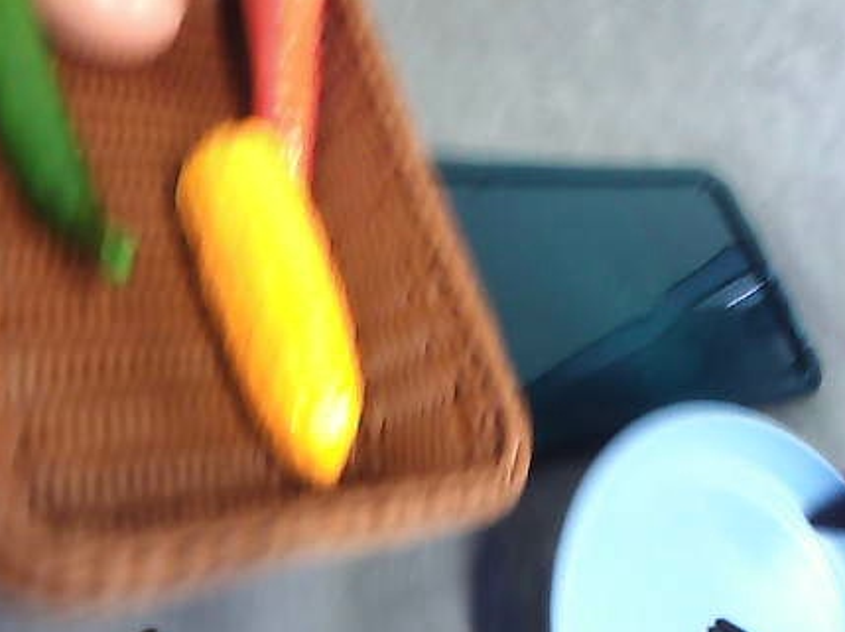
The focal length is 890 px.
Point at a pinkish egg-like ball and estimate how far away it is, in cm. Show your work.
Location: (113, 0)
Endpoints: (42, 13), (186, 13)
Size in the image = 186 − 42 = 144 px
Real size ≈ 5.8 cm
Depth = focal length × real size / size in the image = 890 × 5.8 / 144 = 35.8 cm
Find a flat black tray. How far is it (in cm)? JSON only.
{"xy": [623, 278], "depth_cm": 50.0}
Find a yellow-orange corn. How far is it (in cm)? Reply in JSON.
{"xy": [272, 296], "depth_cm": 32.5}
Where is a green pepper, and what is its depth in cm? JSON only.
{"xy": [22, 99], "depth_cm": 32.4}
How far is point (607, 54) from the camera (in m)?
0.597
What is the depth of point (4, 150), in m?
0.327
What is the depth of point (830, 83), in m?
0.746
